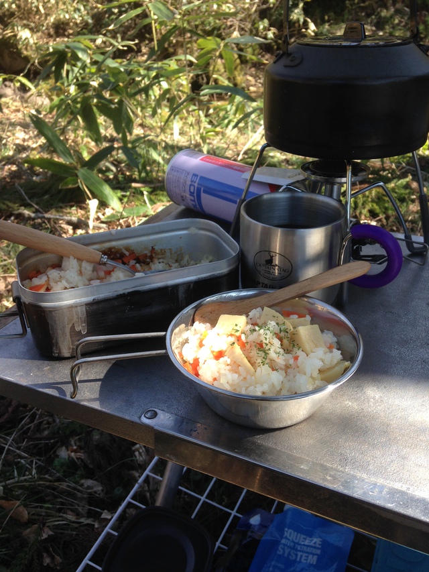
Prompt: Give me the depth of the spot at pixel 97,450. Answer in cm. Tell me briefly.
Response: 80.1 centimetres or so.

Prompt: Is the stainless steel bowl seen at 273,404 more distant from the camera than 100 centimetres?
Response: nope

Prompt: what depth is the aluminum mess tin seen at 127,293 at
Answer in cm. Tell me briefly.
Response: I'd say 55.8 centimetres.

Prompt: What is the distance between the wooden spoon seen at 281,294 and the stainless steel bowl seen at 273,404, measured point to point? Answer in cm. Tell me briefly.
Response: I'd say 9.8 centimetres.

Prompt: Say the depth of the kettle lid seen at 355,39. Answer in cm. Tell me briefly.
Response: Depth: 57.1 centimetres.

